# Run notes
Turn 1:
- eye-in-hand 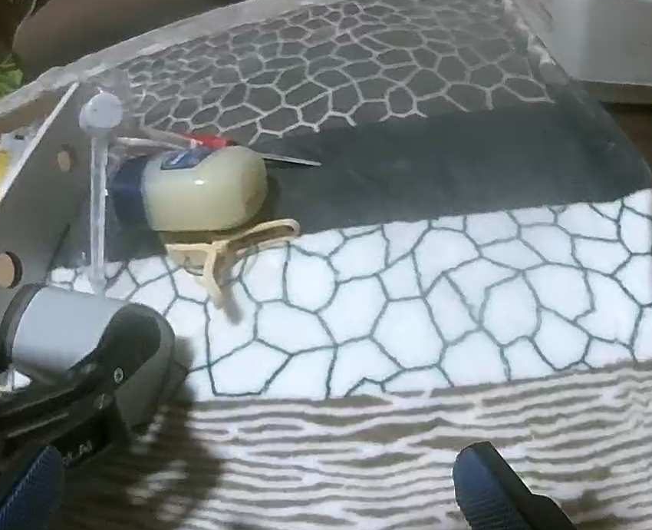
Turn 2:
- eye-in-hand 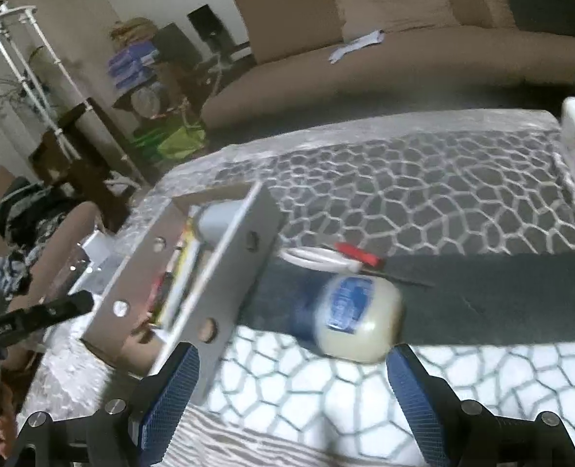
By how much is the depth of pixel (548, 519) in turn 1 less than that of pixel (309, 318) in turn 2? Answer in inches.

5.8 inches.

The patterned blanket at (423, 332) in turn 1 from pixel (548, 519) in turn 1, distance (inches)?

Approximately 5.3 inches.

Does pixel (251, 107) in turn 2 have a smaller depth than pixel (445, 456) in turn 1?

No.

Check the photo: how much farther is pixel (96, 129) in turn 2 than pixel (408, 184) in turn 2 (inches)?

Approximately 42.4 inches.

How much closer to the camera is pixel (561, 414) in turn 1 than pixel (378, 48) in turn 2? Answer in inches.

26.9 inches.

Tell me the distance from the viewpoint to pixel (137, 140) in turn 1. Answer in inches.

Approximately 10.5 inches.

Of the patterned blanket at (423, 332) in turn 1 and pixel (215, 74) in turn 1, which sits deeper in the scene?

Pixel (215, 74) in turn 1.

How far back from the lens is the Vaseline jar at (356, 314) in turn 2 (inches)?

Approximately 8.2 inches.

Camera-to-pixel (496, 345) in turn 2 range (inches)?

Approximately 7.0 inches.

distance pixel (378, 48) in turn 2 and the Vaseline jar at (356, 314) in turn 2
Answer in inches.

Approximately 38.8 inches.

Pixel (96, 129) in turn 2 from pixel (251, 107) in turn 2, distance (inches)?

Approximately 40.7 inches.

